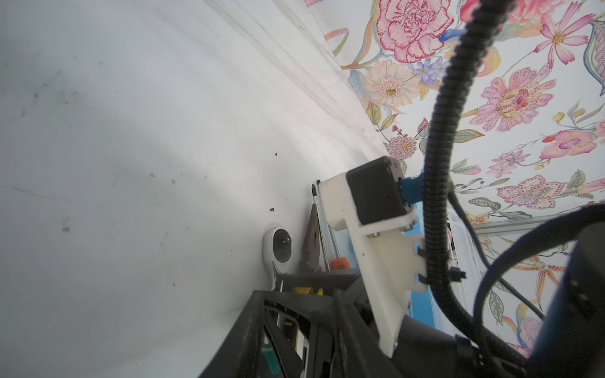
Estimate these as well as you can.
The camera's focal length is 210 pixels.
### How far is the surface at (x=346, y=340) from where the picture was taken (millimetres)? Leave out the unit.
73

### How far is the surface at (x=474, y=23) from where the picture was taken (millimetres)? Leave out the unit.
69

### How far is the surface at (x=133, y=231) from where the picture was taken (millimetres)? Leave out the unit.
129

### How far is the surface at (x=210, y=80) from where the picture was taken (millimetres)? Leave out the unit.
200

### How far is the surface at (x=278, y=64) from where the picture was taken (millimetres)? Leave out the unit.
296

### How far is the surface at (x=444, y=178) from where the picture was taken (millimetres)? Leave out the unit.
95

